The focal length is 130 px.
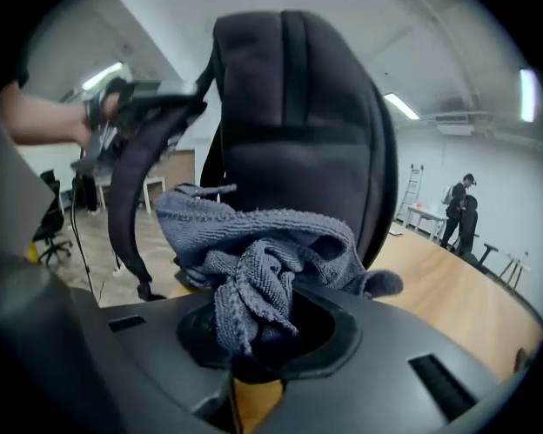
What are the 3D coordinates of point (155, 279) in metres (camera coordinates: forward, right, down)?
(0.877, -1.032, 0.561)

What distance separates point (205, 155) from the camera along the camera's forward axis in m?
2.63

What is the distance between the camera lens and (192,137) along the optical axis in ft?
7.69

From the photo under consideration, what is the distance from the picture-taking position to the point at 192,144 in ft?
8.22

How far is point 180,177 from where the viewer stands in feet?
9.15

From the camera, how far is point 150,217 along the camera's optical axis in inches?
81.98

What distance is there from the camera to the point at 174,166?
2.67 m

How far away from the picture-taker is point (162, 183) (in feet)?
8.80

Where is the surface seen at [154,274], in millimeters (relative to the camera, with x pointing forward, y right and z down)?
(925, -1088, 538)

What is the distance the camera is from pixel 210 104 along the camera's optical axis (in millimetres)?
2177

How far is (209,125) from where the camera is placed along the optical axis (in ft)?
7.65
